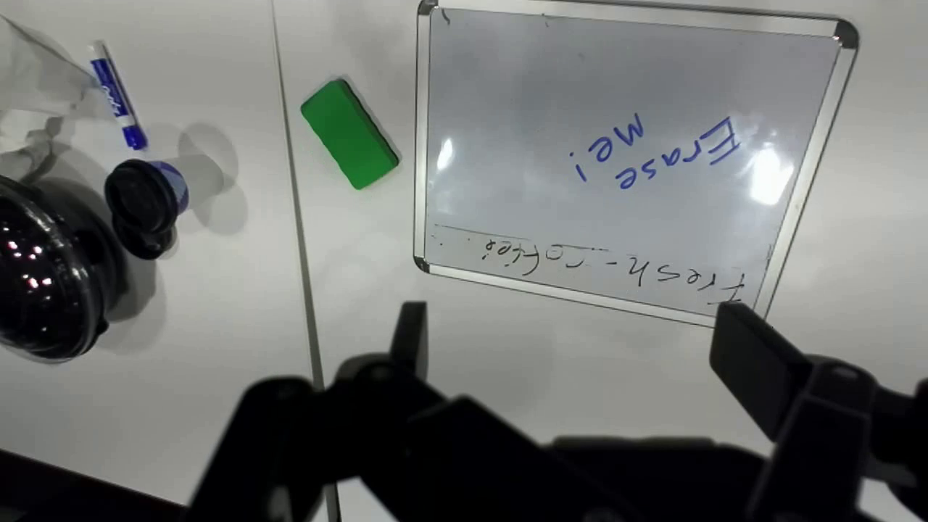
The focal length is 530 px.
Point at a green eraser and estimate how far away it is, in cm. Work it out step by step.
Pixel: (343, 125)
Edge pixels: (319, 91), (378, 178)
Span in the image = sqrt((378 - 319)^2 + (178 - 91)^2) = 105 px
Actual span ≈ 10.4 cm
Distance = focal length * actual span / span in the image = 530 * 10.4 / 105 = 52.5 cm
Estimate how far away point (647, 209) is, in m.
0.507
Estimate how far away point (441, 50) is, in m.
0.500
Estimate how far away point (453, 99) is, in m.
0.516
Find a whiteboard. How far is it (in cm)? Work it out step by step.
Pixel: (623, 122)
Edge pixels: (416, 146), (813, 175)
Span in the image = sqrt((813 - 416)^2 + (175 - 146)^2) = 398 px
Actual span ≈ 36.3 cm
Distance = focal length * actual span / span in the image = 530 * 36.3 / 398 = 48.3 cm
